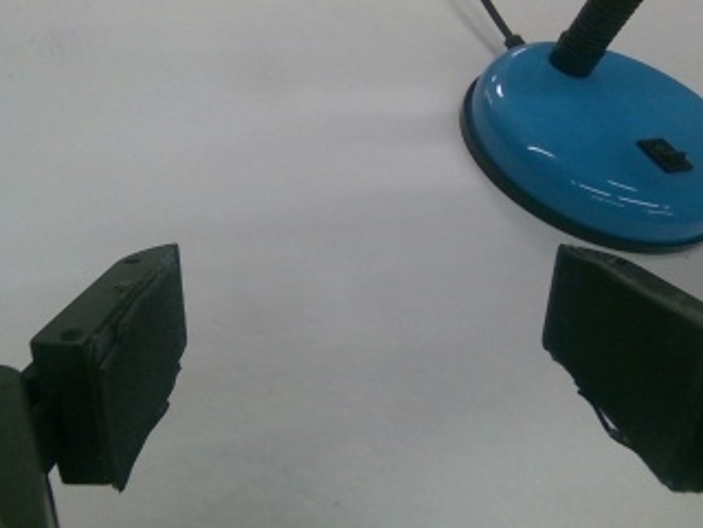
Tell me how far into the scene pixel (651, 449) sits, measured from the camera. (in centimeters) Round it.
8 centimeters
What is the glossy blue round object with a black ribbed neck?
The base of a desk lamp
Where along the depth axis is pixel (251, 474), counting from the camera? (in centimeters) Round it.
13 centimeters
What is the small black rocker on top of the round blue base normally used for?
Turning it on and off
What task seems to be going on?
No clear task is visible; an open, empty gripper is over a white surface near a blue object.
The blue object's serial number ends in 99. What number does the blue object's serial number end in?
The blue object's serial number ends in 99.
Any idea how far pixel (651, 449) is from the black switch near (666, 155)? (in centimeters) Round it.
19 centimeters
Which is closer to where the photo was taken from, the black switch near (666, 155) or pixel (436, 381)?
Pixel (436, 381)
